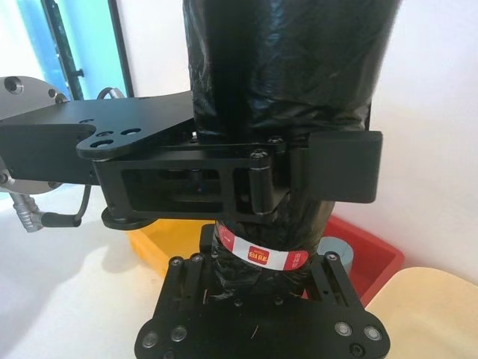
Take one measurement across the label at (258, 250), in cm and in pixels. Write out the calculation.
Actual size: about 3.5 cm
Endpoints: (219, 239), (302, 264)
Size in pixels = sqrt((302 - 219)^2 + (264 - 239)^2) = 87 px
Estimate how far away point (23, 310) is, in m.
0.40
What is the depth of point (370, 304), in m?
0.30
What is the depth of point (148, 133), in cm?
8.0
